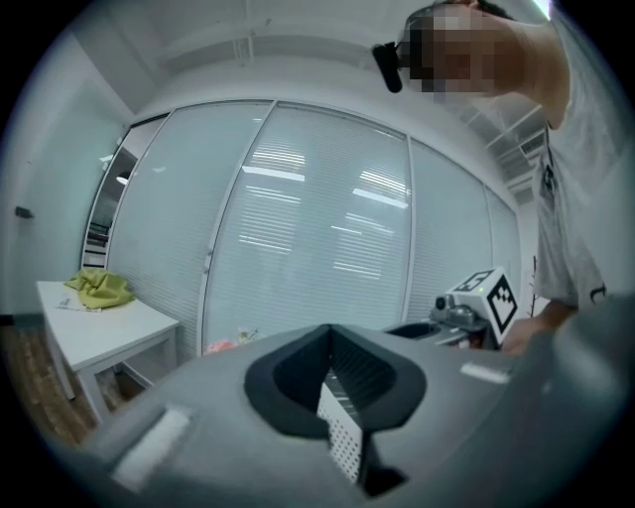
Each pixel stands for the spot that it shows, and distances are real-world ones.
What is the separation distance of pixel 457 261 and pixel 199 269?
175.4cm

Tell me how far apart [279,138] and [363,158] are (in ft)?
1.95

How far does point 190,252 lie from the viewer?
681 mm

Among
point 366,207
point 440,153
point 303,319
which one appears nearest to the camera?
point 303,319

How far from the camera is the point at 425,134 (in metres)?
1.05

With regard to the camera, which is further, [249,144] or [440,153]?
[440,153]

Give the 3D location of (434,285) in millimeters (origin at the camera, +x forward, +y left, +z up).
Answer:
(884, -776, -224)

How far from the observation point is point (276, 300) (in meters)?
0.74

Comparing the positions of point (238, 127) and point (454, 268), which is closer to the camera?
point (238, 127)

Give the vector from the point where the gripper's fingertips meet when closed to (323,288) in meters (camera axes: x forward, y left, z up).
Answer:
(0.676, -0.002, -0.136)

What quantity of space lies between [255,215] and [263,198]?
109 millimetres

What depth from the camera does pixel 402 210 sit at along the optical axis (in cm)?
90.5

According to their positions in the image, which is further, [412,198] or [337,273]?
[412,198]

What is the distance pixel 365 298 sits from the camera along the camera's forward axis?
81.2 centimetres

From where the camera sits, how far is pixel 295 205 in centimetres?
81.3

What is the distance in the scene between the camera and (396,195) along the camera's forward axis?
91.2 cm

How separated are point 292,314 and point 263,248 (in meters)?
0.38

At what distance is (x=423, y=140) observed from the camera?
40.05 inches

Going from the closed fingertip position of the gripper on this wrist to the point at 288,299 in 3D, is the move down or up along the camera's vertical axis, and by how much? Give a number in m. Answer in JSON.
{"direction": "down", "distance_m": 0.189}

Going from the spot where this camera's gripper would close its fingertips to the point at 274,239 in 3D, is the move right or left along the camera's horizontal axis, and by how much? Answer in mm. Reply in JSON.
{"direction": "left", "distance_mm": 264}

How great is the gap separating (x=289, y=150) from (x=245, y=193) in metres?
0.41

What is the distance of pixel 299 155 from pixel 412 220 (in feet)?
2.81

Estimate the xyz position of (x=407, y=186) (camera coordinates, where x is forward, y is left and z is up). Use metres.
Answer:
(0.936, -0.611, 0.482)

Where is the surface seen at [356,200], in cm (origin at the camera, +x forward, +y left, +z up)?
(86.7, -21.0, 31.8)

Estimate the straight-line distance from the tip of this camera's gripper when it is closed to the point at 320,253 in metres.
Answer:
0.70

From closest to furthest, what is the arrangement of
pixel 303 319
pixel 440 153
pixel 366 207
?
1. pixel 303 319
2. pixel 366 207
3. pixel 440 153

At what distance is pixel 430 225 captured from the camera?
0.93 meters
